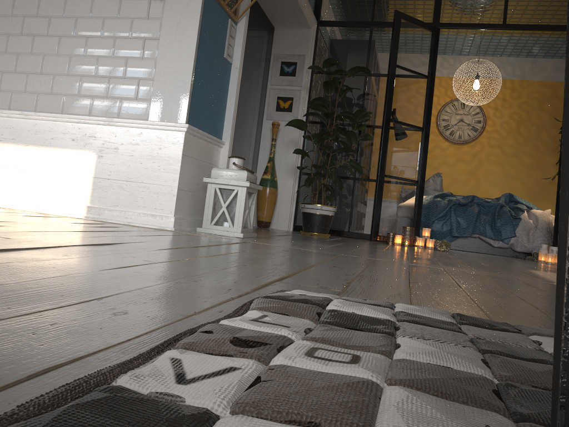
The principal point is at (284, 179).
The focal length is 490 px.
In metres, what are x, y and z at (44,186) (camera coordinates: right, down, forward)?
(-1.44, 0.04, 2.94)

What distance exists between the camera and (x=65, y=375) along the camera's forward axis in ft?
1.39

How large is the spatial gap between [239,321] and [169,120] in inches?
91.0

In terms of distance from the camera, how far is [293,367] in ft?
1.40

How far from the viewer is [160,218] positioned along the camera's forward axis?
2.72m

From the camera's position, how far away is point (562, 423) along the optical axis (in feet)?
0.84

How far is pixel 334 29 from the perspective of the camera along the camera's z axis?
5.51m

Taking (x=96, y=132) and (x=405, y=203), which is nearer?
(x=96, y=132)

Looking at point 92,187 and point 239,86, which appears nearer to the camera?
point 92,187

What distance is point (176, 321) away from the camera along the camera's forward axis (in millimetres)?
674

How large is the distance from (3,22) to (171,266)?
2687 mm

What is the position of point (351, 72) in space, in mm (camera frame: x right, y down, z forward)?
(641, -1027, 4706)

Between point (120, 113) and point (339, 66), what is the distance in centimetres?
316

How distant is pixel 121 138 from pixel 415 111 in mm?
3213

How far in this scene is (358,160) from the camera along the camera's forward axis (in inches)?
208

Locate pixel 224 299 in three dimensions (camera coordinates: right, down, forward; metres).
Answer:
(-0.11, 0.21, 0.87)

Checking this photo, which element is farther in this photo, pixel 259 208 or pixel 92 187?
pixel 259 208

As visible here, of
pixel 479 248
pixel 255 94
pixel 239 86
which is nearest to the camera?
pixel 239 86

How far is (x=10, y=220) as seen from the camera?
2.07 meters

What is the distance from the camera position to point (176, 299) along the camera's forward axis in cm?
82

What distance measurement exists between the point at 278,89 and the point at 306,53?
0.50 meters

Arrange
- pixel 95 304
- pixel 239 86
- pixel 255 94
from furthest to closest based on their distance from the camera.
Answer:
pixel 255 94, pixel 239 86, pixel 95 304

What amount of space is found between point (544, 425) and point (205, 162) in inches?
110
